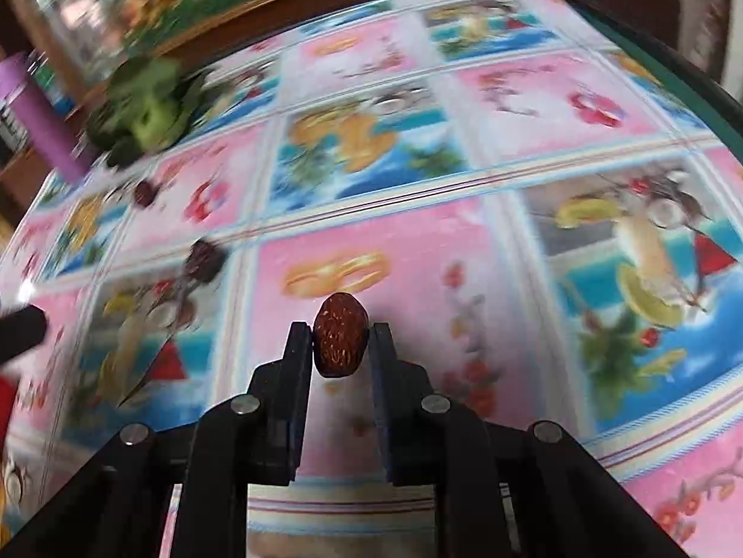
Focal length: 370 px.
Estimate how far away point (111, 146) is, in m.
0.348
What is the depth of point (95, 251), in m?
0.283
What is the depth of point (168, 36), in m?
1.054
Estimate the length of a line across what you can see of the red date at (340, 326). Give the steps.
Real size ~ 3.0 cm
Endpoints: (338, 378), (342, 293)
Size in the image = sqrt((342 - 338)**2 + (378 - 293)**2) = 85 px
